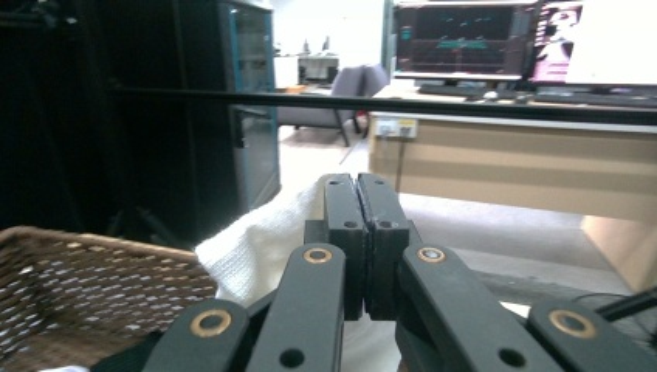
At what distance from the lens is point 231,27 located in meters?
1.364

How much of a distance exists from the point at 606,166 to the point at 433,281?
1.587 meters

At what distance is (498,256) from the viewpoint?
1623 millimetres

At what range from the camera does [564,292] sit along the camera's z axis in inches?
54.66

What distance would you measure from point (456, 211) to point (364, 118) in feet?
6.472

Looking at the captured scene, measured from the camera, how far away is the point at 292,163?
2.852 m

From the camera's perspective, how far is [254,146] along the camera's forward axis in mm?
1749

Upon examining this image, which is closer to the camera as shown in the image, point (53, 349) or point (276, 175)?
point (53, 349)

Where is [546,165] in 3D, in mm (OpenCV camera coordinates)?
(862, -85, 1313)

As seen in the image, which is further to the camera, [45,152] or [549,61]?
[549,61]

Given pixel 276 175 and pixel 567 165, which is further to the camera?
pixel 276 175

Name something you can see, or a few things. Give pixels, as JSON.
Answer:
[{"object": "white sock", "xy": [256, 248]}]

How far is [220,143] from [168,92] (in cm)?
32.8

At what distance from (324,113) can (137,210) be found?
85.64 inches

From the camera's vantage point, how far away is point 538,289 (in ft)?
4.617

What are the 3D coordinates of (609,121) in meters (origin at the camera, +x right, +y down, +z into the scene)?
(0.746, -0.172, 0.880)

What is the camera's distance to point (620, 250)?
58.98 inches

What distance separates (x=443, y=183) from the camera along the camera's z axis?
144.1 centimetres
